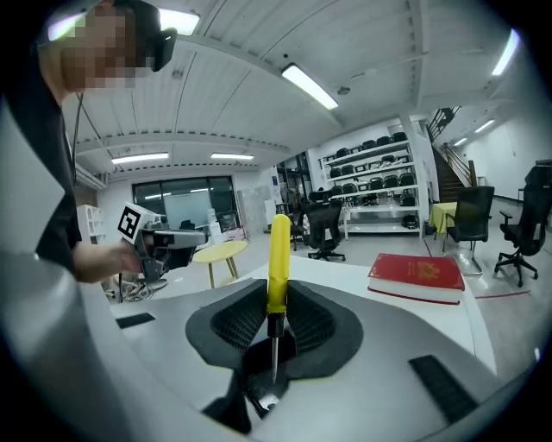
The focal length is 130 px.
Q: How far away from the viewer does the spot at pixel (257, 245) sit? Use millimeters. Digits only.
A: 3747
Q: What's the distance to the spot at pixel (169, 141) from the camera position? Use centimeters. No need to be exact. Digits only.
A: 193
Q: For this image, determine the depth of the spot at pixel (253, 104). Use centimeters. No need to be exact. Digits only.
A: 188
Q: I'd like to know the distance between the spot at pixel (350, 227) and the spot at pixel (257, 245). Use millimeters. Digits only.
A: 2624
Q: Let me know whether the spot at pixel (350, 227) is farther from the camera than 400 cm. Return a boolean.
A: false
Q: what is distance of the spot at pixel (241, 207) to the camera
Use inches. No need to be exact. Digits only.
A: 198
